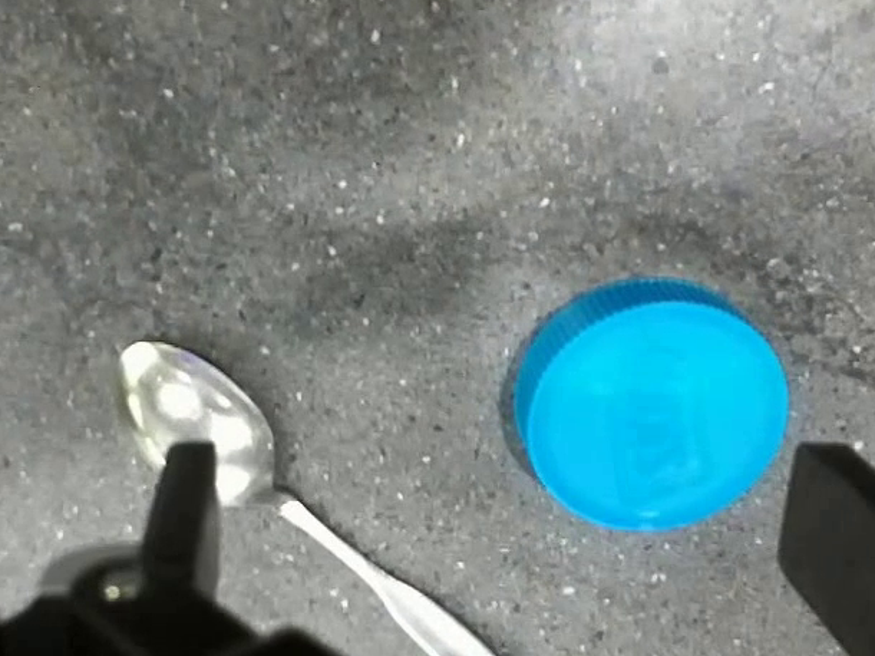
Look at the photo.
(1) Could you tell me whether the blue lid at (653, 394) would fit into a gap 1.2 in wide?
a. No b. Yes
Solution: a
